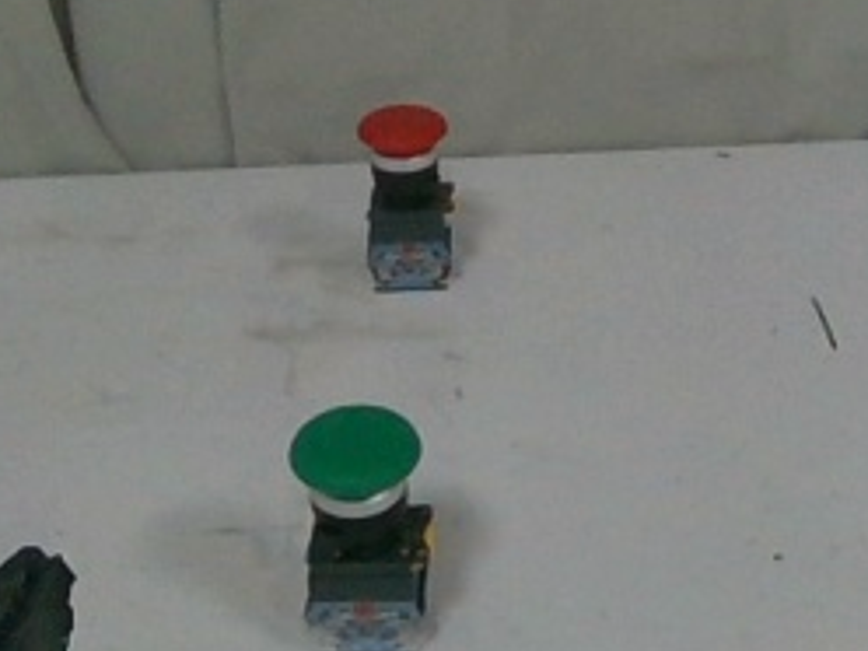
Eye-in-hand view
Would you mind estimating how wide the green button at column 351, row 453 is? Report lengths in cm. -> about 3.6 cm
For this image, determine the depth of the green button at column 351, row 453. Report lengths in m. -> about 0.403 m
